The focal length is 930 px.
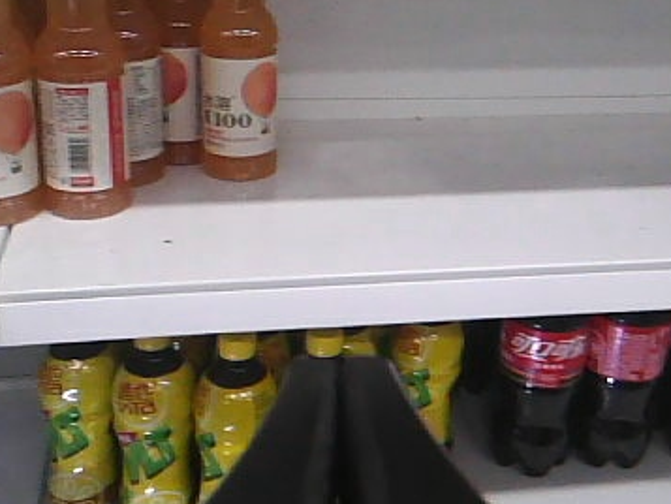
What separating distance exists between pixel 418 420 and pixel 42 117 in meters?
0.610

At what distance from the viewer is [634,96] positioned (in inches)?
38.31

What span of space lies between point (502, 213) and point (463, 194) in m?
0.044

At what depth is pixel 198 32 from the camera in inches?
29.62

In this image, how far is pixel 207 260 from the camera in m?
0.639

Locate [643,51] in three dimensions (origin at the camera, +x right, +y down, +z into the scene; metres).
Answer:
(0.318, -0.207, 0.956)

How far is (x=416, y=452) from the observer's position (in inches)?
3.67

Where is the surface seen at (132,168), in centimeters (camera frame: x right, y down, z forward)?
(-16.0, -6.6, 73.2)

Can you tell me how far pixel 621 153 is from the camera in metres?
0.867

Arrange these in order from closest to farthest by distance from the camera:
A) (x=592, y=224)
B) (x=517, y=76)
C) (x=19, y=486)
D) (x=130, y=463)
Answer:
(x=592, y=224), (x=130, y=463), (x=19, y=486), (x=517, y=76)

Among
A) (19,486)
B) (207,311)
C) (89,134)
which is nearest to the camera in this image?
(207,311)

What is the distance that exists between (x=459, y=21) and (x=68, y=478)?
21.80 inches

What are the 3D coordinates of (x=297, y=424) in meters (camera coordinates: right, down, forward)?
(-0.004, 0.018, 0.098)

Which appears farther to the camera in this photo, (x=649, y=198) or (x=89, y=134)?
(x=649, y=198)

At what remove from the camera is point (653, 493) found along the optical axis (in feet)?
2.933

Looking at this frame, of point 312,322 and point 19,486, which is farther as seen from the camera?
point 19,486

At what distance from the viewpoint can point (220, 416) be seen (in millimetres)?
733

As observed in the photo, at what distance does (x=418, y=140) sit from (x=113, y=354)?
34.0cm

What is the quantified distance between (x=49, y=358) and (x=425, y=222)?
0.321m

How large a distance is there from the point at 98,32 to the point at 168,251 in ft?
0.526

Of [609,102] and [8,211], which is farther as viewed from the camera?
[609,102]

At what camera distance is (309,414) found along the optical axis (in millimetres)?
100

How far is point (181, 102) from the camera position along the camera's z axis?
2.526 ft
